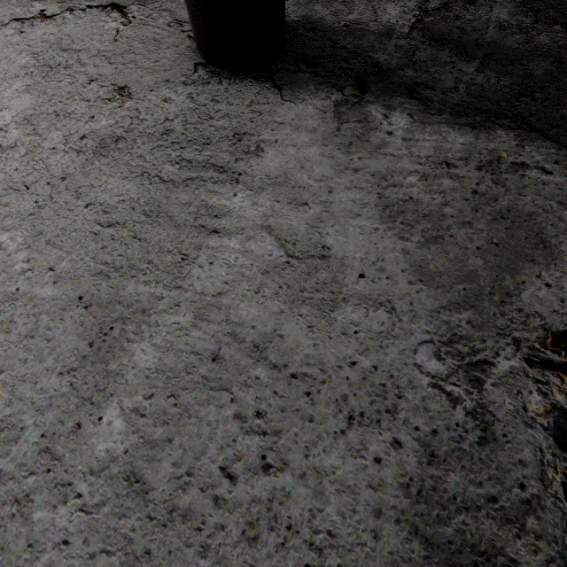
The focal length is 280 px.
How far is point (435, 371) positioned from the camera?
1183mm

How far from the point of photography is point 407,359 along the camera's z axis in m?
1.20

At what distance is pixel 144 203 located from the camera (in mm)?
1471

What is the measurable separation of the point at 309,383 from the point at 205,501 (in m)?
0.57

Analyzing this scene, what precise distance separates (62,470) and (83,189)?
1302 mm

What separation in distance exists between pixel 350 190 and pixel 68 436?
5.45 ft

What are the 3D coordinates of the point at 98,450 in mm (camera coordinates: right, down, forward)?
(-711, 643, 1092)

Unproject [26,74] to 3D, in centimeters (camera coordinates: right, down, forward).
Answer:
(-164, -133, 180)

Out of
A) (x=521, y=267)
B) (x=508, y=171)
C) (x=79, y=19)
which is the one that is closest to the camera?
(x=521, y=267)

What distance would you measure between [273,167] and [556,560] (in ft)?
6.40

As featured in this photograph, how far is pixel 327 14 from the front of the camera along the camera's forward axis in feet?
6.54

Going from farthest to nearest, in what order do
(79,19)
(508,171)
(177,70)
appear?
(79,19)
(177,70)
(508,171)

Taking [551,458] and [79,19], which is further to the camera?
[79,19]

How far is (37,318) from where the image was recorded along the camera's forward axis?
127 cm

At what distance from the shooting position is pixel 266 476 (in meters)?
1.06

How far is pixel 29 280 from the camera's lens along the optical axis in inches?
52.4

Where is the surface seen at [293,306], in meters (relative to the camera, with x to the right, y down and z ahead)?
(0.05, 0.11, 1.28)

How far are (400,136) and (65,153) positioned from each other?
1.89 metres

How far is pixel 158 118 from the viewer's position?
5.48 feet

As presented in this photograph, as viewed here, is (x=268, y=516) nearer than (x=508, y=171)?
Yes

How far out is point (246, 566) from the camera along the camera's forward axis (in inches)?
38.3

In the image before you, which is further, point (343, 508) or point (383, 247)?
point (383, 247)

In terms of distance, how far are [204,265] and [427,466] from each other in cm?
124
